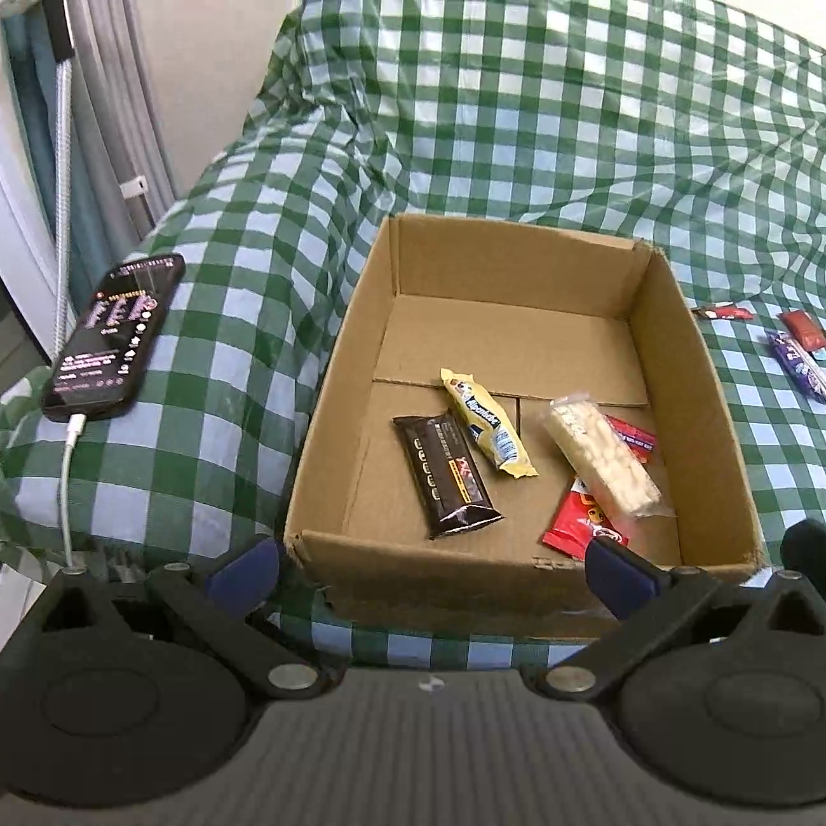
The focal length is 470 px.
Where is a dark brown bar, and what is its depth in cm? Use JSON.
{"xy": [446, 475], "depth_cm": 34.4}
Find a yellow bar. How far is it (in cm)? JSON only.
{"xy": [490, 424], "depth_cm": 36.1}
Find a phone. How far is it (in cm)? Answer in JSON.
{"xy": [115, 337], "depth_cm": 25.5}
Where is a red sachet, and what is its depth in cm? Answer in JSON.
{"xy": [804, 329], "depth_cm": 49.7}
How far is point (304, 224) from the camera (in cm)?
41.4
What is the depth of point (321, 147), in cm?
49.9
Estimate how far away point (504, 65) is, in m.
0.513
